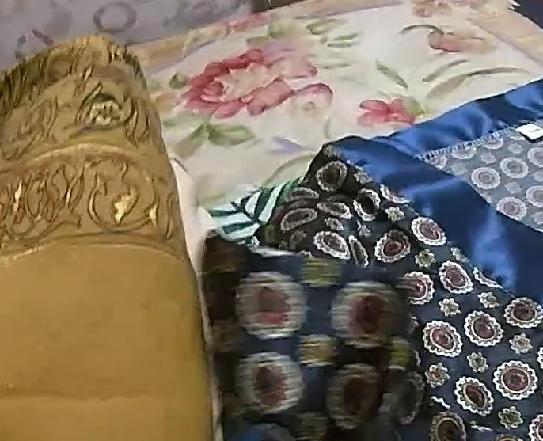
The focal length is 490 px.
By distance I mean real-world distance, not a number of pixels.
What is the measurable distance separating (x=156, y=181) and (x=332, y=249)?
0.070 m

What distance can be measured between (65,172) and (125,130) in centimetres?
2.6

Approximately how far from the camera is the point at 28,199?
150 mm

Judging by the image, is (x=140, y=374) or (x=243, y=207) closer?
(x=140, y=374)

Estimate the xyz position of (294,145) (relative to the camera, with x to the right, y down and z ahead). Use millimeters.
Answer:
(34, -120, 770)

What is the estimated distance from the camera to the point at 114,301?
12.7 cm

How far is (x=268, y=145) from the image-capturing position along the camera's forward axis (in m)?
0.782

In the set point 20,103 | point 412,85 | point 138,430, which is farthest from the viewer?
point 412,85

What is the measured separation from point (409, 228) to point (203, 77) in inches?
34.73

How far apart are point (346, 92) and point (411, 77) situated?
13.1 centimetres

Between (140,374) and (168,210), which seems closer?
(140,374)

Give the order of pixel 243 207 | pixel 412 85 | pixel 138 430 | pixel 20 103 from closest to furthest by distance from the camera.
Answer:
pixel 138 430 → pixel 20 103 → pixel 243 207 → pixel 412 85

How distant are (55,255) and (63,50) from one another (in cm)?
11.0

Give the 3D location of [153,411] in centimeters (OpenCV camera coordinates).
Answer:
(-2.9, 4.5, 11.0)

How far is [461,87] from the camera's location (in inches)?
32.08

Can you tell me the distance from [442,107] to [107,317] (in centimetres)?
76.4

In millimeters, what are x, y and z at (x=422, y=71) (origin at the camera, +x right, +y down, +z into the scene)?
(276, -293, 875)

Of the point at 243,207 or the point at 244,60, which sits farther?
the point at 244,60

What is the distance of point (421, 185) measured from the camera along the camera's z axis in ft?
0.684

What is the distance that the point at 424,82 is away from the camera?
845mm

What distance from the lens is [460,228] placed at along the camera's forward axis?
0.192m

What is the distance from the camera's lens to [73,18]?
163.9 cm

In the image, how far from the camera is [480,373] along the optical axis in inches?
5.78
